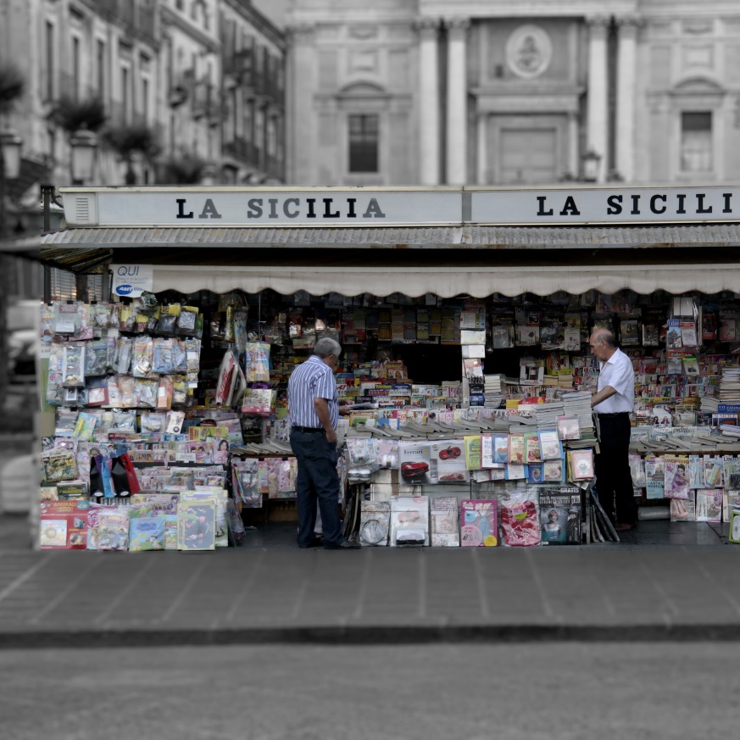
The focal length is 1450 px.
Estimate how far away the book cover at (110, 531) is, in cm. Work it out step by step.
Opposite edges: (112, 508), (112, 550)
Actual size ≈ 31.6 cm
Size in pixels = 550 − 508 = 42 px
Depth = focal length × actual size / size in pixels = 1450 × 31.6 / 42 = 1091.0 cm
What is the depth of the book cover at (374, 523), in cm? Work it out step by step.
Opposite edges: (376, 501), (373, 545)
Actual size ≈ 34.0 cm
Size in pixels = √((376 − 373)² + (545 − 501)²) = 44 px
Depth = focal length × actual size / size in pixels = 1450 × 34.0 / 44 = 1120.5 cm
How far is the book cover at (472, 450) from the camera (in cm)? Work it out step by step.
Opposite edges: (472, 435), (473, 470)
Actual size ≈ 26.9 cm
Size in pixels = √((473 − 472)² + (470 − 435)²) = 35 px
Depth = focal length × actual size / size in pixels = 1450 × 26.9 / 35 = 1114.4 cm
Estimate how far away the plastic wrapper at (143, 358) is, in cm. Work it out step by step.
Opposite edges: (144, 335), (141, 377)
Actual size ≈ 32.3 cm
Size in pixels = √((144 − 141)² + (377 − 335)²) = 42 px
Depth = focal length × actual size / size in pixels = 1450 × 32.3 / 42 = 1115.1 cm
